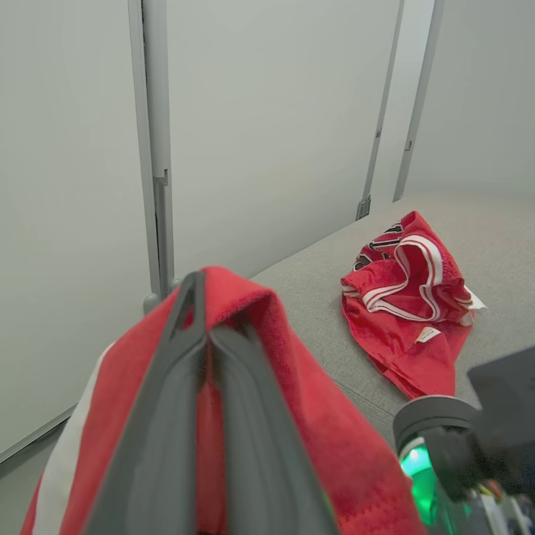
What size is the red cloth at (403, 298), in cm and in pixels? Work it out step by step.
Actual size ≈ 20.7 cm
Opposite edges: (365, 245), (453, 367)
Size in pixels = √((453 - 365)² + (367 - 245)²) = 150 px
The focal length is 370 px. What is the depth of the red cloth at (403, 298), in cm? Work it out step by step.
Depth = focal length × actual size / size in pixels = 370 × 20.7 / 150 = 51.1 cm
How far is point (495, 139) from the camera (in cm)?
114.1
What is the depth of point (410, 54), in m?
1.247
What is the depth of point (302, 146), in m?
1.058
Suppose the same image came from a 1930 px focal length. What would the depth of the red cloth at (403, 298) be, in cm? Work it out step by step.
Depth = focal length × actual size / size in pixels = 1930 × 20.7 / 150 = 266.3 cm
